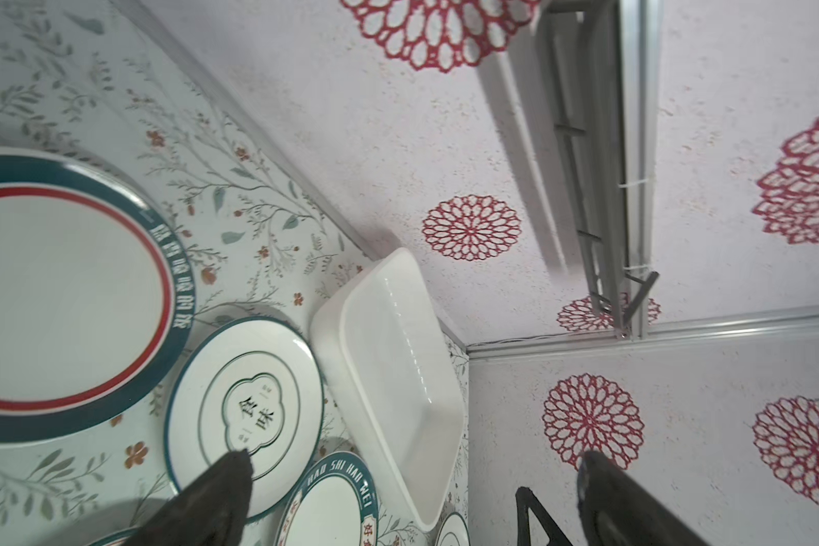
range to the thin-ringed plate located at [248, 387]: 0.352 meters
hand lateral shift for the thin-ringed plate located at [248, 387]: 0.173 meters to the left
